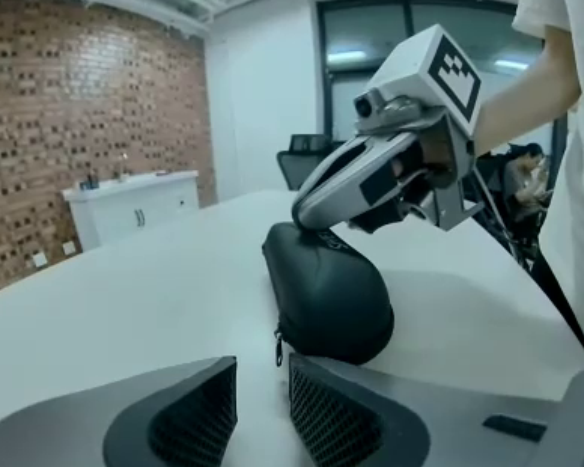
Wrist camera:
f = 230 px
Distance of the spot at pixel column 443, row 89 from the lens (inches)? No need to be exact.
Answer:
Maybe 5 in.
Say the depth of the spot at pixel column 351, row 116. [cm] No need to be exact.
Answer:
About 244 cm from the camera.
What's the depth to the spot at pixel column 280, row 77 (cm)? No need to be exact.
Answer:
Maybe 217 cm.
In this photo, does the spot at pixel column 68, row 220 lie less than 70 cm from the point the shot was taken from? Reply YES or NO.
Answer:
NO.
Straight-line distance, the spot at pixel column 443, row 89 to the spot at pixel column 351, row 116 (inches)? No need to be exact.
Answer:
105 in
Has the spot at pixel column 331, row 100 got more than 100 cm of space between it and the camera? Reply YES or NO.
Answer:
YES.
